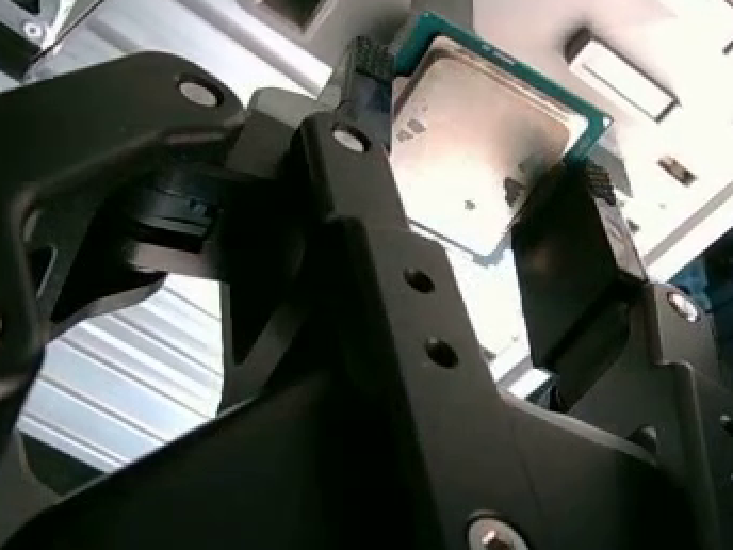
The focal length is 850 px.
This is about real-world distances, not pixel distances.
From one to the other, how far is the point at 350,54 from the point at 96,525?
0.100m

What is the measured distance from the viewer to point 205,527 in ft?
0.215

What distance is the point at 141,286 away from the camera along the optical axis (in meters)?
0.108

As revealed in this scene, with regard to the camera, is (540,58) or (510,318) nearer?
(540,58)

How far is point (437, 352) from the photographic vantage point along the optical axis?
3.31 inches

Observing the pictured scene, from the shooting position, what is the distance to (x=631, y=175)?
427mm

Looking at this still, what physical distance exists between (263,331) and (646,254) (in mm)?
394

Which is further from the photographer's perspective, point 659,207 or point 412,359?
point 659,207

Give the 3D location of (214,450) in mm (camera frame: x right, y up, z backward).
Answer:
(-13, -15, -72)

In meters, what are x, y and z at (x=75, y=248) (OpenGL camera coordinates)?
(-0.032, 0.003, -0.095)

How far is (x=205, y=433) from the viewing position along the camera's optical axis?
73 mm

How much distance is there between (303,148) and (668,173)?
0.364m

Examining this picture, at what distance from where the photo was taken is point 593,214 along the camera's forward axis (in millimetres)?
139

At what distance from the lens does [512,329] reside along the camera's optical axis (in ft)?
1.649

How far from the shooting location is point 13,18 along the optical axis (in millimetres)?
232

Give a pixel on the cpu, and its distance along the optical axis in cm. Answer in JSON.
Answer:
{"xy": [478, 137], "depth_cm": 14.5}

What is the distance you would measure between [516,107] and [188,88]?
0.058m

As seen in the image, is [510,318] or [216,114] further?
[510,318]
